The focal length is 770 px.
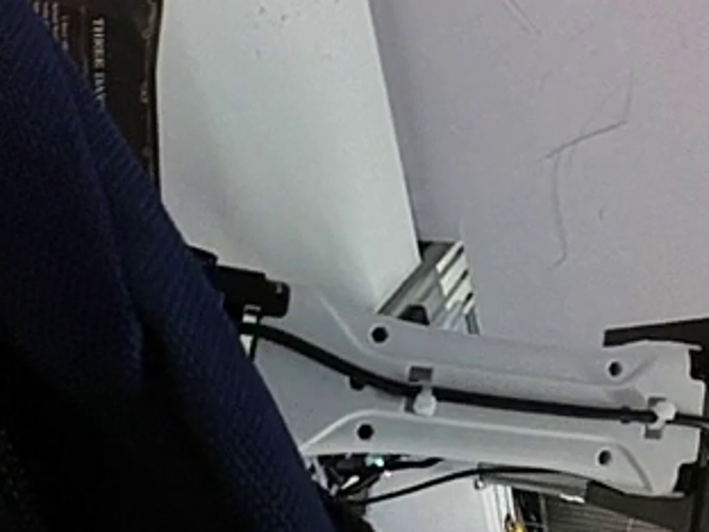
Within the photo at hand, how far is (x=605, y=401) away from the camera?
28.1 cm

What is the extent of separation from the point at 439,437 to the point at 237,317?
83 millimetres

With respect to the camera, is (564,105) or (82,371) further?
(564,105)

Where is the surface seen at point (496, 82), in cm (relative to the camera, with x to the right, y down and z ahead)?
(13.2, -17.0, 69.7)

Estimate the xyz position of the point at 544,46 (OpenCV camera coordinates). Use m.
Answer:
(0.169, -0.196, 0.658)

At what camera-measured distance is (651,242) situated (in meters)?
0.70

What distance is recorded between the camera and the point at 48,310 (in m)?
0.08

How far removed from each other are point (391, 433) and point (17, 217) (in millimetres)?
206

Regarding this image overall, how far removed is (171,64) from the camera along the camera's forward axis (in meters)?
0.48

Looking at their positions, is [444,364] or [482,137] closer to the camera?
[444,364]

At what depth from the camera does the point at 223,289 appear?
0.26 metres

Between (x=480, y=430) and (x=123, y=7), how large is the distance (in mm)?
316

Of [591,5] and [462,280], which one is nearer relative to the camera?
[591,5]

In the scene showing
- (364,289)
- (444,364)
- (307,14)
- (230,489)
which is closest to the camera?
(230,489)

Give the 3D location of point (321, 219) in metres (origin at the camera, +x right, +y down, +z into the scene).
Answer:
(-0.027, -0.039, 0.641)

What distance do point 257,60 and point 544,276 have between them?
38.3 cm

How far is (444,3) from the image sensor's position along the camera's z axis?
682mm

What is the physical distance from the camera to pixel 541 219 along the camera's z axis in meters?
0.75

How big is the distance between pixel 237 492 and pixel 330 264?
22.92 inches

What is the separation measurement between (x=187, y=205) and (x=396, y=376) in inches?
11.01

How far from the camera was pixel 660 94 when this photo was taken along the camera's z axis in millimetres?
628

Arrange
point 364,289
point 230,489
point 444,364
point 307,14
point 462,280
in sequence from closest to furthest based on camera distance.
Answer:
point 230,489
point 444,364
point 307,14
point 364,289
point 462,280

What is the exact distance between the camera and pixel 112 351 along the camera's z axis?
0.257ft
